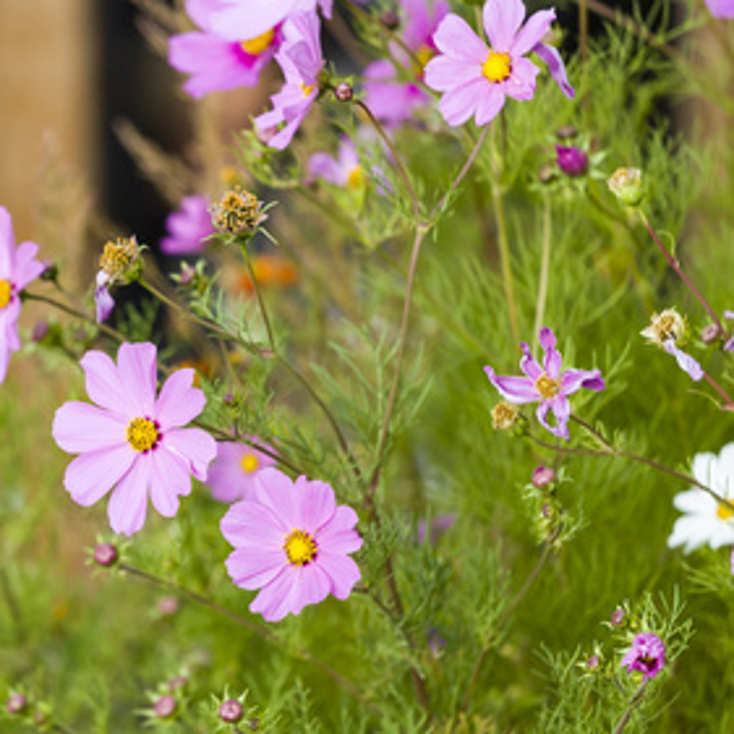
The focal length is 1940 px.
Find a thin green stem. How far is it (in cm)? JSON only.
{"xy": [254, 630], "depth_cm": 77.9}
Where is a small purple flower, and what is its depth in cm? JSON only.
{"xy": [296, 79], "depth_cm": 67.7}
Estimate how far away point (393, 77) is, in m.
0.831
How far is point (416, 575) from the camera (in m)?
0.719
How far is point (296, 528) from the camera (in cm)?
66.1
